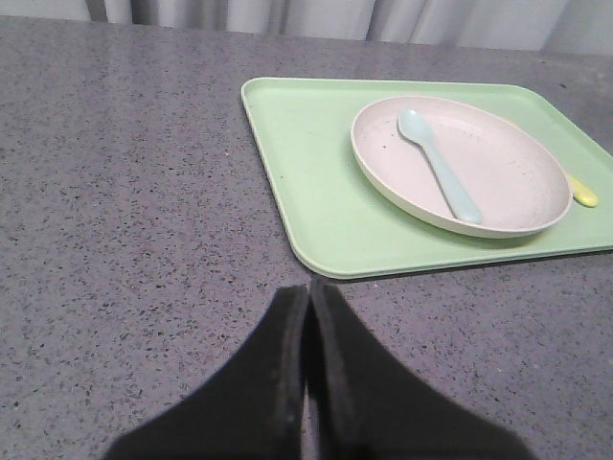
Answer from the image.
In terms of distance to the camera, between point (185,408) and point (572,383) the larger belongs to point (572,383).
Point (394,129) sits 0.471 m from the camera.
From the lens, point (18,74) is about 0.440 m away.
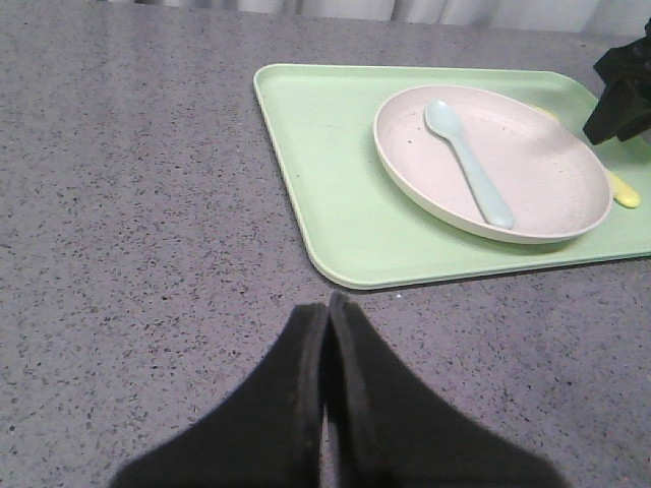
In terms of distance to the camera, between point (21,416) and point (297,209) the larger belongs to point (297,209).
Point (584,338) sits 0.327 m from the camera.
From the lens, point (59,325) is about 0.268 m away.
